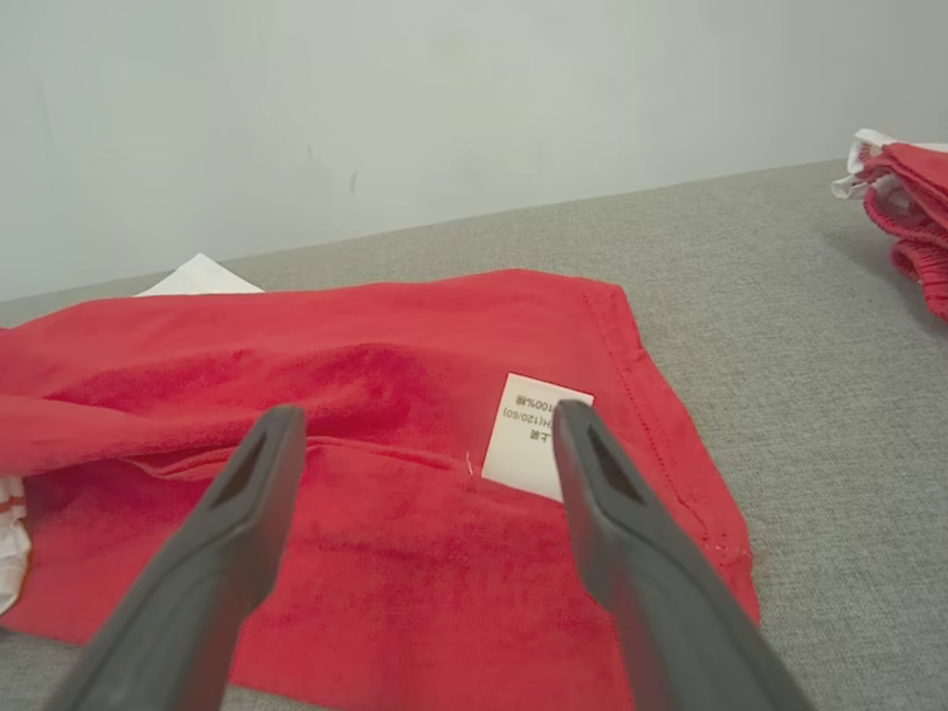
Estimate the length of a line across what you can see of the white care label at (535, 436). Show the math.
Physical size ≈ 3.2 cm
Edge pixels: (519, 489), (551, 384)
Size in the image = sqrt((551 - 519)^2 + (489 - 384)^2) = 110 px
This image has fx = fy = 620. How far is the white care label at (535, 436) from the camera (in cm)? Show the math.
Depth = focal length * physical size / size in the image = 620 * 3.2 / 110 = 18.0 cm
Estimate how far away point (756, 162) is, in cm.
59.1
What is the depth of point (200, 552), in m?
0.078
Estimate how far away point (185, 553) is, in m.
0.078
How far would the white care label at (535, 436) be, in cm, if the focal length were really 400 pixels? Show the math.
Depth = focal length * physical size / size in the image = 400 * 3.2 / 110 = 11.6 cm
